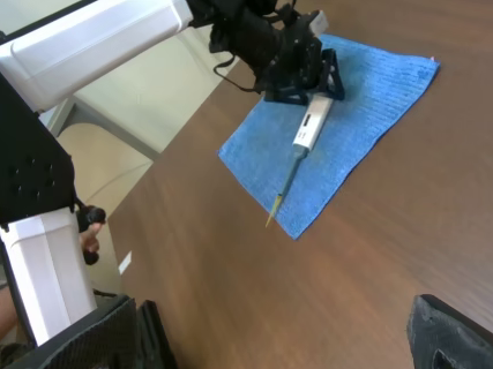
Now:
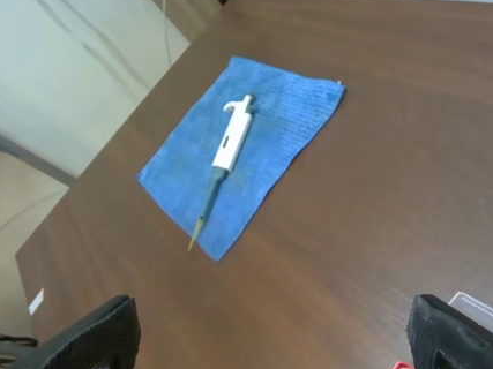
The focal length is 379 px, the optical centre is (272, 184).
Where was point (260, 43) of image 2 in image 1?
[345, 18]
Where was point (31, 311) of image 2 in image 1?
[121, 271]
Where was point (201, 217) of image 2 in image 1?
[279, 194]
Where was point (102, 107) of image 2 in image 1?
[183, 85]
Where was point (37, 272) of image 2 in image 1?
[126, 236]
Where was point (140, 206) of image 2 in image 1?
[220, 181]
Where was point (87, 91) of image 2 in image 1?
[171, 70]
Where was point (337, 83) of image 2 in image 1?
[430, 60]
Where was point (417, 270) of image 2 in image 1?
out of view
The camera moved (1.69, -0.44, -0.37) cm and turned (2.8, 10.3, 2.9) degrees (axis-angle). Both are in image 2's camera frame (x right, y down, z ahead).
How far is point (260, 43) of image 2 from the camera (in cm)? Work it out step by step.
In image 1: (345, 18)
Lens distortion: small
With the camera's turn undone = (345, 18) rotated by (-2.8, -10.3, -2.9) degrees = (268, 40)
Disparity in x = 268 - 260 = 8 px, too small to triangulate
Depth by eye ≈ 72.7 cm
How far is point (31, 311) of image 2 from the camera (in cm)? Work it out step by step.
In image 1: (121, 271)
Lens distortion: small
With the camera's turn undone = (121, 271) rotated by (-2.8, -10.3, -2.9) degrees = (38, 310)
Disparity in x = 38 - 31 = 7 px, too small to triangulate
Depth by eye ≈ 69.2 cm
